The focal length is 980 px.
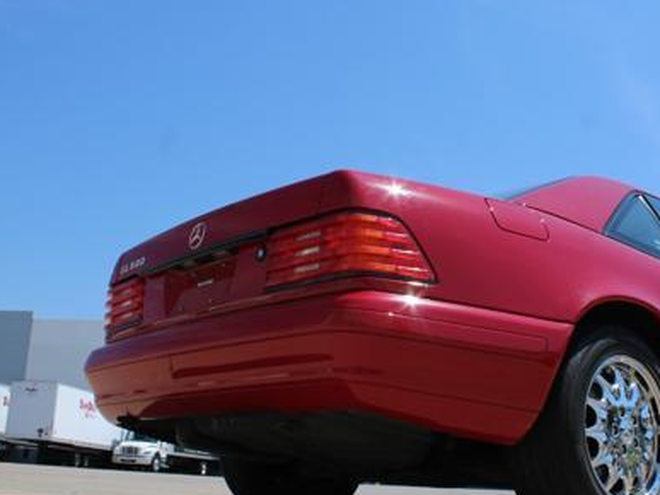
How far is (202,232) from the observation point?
387 centimetres

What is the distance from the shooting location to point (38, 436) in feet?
115

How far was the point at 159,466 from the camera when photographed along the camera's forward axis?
35401 millimetres

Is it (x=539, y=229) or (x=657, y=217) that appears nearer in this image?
(x=539, y=229)

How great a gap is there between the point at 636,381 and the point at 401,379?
1157 millimetres

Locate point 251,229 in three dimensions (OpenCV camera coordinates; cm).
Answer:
(-28, -6, 356)

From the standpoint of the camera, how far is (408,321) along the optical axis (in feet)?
10.1

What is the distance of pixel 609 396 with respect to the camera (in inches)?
142

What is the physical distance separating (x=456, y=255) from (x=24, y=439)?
3471 cm

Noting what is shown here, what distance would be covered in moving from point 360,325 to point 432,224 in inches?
18.1

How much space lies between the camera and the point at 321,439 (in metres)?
3.39

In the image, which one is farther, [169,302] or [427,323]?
[169,302]

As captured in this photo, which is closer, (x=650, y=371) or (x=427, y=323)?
(x=427, y=323)

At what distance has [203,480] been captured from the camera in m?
17.5

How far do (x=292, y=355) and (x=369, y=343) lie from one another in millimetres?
285

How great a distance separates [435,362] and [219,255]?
102 cm

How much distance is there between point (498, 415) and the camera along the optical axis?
3.22 m

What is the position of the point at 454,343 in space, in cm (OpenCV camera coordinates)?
(40, 31, 315)

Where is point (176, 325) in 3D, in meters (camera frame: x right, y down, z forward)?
(-0.59, 0.30, 3.84)

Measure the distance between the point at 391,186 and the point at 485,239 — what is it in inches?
15.0

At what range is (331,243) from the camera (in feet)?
10.5
